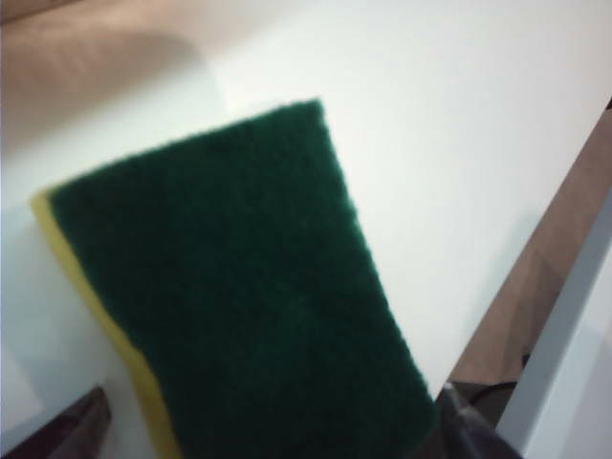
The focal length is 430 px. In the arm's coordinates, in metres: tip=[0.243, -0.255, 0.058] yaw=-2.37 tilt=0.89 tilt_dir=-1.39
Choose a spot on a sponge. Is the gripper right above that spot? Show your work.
Sponge: pixel (239, 286)
Going straight down, the gripper lands at: (220, 386)
Offset right in the picture ≈ 0.003 m
Offset up in the picture ≈ 0.028 m
Picture right, in the arm's axes = (cos(yaw), sin(yaw)) = (cos(-2.37), sin(-2.37)) = (-0.717, -0.697)
Picture up, in the arm's axes = (-sin(yaw), cos(yaw)) = (0.697, -0.717)
Move = offset right · picture right + offset up · picture up = 0.003 · (-0.717, -0.697) + 0.028 · (0.697, -0.717) = (0.017, -0.022) m
Target = tip + move = (0.243, -0.255) + (0.017, -0.022) = (0.260, -0.277) m
Length of the move = √(0.017² + (-0.022)²) = 0.028 m
Lined up (within 0.02 m)? 0.028 ≥ 0.02, so no
